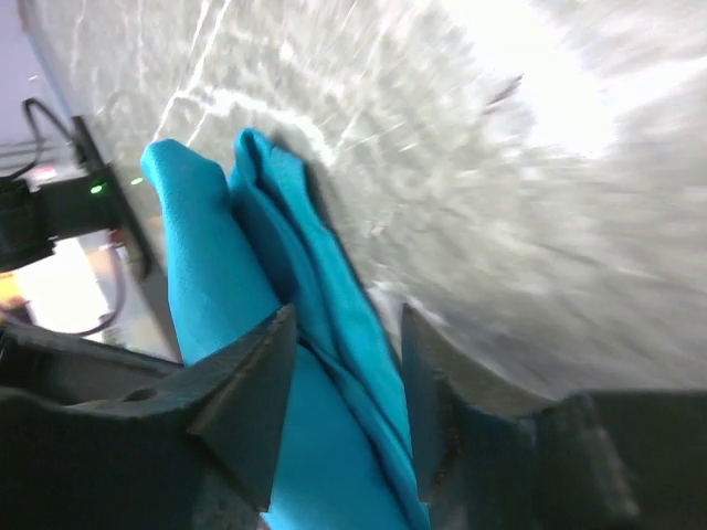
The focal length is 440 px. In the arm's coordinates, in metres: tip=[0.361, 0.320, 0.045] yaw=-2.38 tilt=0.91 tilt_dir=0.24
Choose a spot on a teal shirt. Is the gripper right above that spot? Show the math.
Teal shirt: pixel (222, 266)
Where the gripper would land: (408, 286)
Error right in the image ≈ -0.073 m
Error up in the image ≈ -0.006 m (measured in the arm's xy plane; from this camera angle, the point appears above the landing spot)
Image right, in the arm's axes = (cos(yaw), sin(yaw)) = (cos(-2.38), sin(-2.38)) = (-0.724, -0.690)
Image up, in the arm's axes = (-sin(yaw), cos(yaw)) = (0.690, -0.724)
Move = error right × image right + error up × image up = -0.073 × (-0.724, -0.690) + (-0.006) × (0.690, -0.724) = (0.049, 0.055) m
Goal = tip + move = (0.361, 0.320) + (0.049, 0.055) = (0.410, 0.375) m
Distance to move = √(0.049² + 0.055²) = 0.074 m
Lined up (within 0.02 m)? 0.074 ≥ 0.02, so no
